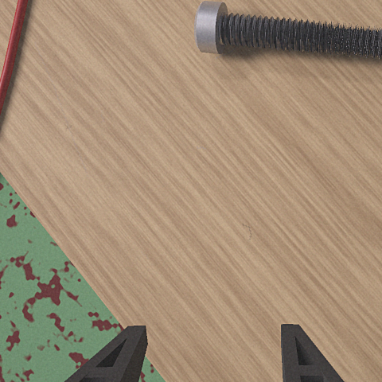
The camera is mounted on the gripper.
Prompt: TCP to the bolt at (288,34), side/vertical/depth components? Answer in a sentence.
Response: The move that takes the tool tip to the bolt at (288,34), in its own frame, is 0.7 inches to the right, 2.0 inches up and 2.9 inches forward.

